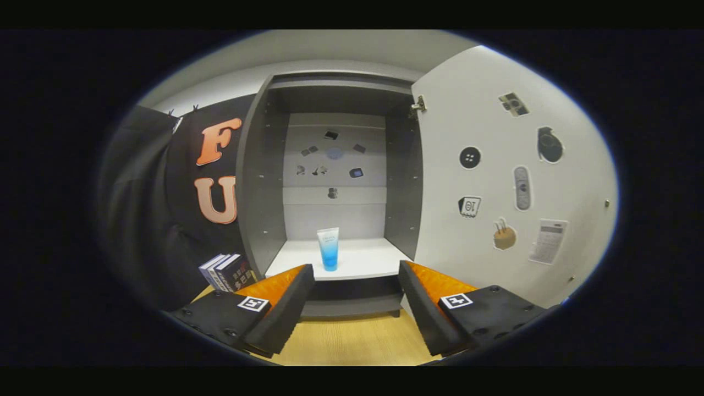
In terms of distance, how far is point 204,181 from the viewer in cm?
66.5

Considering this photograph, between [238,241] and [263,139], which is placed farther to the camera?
[238,241]

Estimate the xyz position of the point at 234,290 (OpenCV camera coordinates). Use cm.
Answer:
(-39.4, 31.7, 42.0)

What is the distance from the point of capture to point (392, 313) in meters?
0.480

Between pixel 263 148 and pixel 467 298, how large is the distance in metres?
0.450

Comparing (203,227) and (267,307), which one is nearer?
(267,307)

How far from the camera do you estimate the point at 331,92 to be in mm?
372

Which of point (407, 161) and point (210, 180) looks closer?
point (407, 161)

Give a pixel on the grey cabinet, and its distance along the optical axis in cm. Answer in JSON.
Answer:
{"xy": [258, 181], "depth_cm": 34.8}

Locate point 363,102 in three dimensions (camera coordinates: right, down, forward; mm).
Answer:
(21, -352, 457)

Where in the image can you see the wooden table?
(352, 340)

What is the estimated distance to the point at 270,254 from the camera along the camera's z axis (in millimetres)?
404

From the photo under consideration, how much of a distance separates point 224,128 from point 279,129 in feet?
1.833

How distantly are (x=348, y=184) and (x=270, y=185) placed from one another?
28.7 cm

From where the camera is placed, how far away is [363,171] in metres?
0.648

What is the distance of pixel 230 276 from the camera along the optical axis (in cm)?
41.6

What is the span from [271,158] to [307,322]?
584mm

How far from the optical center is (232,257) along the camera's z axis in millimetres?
491

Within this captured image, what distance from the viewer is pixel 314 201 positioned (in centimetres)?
62.6
